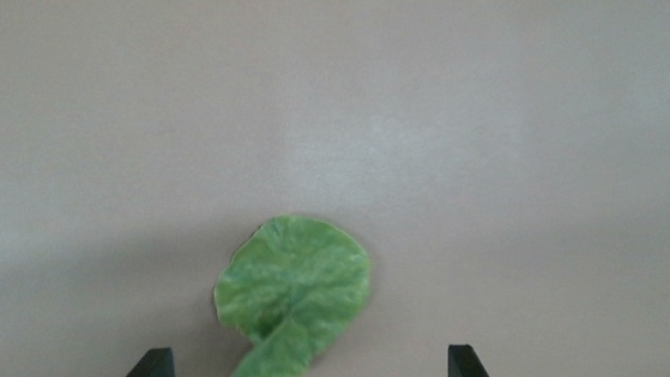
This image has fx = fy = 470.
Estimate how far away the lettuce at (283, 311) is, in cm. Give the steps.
True size ≈ 10.1 cm
Endpoints: (231, 258), (323, 351)
Size in pixels = sqrt((323 - 231)^2 + (351 - 258)^2) = 131 px
Distance = focal length * true size / size in pixels = 470 * 10.1 / 131 = 36.2 cm
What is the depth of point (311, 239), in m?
0.358
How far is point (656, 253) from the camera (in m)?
0.386
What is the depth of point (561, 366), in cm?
37.6
